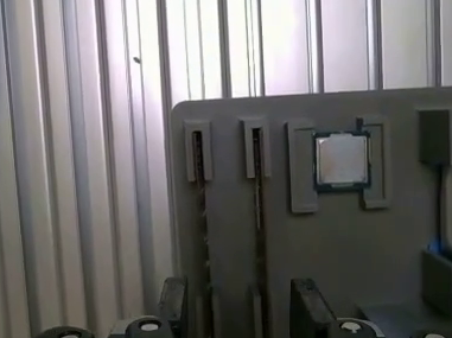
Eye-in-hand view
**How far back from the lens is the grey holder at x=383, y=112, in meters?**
0.302 m

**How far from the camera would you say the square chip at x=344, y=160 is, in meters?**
0.294 m

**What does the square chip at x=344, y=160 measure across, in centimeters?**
3.3 cm

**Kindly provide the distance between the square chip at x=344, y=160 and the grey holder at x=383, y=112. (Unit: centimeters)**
4.3 cm

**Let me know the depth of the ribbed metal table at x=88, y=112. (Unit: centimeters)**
30.9 cm

